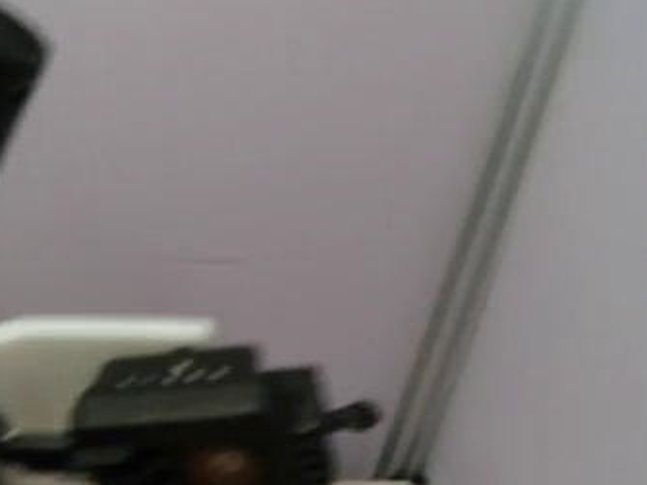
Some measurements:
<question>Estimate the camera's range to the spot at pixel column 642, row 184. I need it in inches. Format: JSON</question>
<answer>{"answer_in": 29.8}</answer>
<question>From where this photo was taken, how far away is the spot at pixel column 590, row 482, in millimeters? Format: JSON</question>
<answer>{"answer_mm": 763}</answer>
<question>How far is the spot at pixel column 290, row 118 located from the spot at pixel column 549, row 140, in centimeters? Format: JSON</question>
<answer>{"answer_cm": 23.6}</answer>
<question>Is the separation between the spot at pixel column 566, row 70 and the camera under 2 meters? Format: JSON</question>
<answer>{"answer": true}</answer>
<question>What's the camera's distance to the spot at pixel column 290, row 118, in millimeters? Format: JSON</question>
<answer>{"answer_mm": 770}</answer>
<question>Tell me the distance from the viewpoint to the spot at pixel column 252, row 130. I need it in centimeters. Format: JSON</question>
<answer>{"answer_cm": 75.7}</answer>
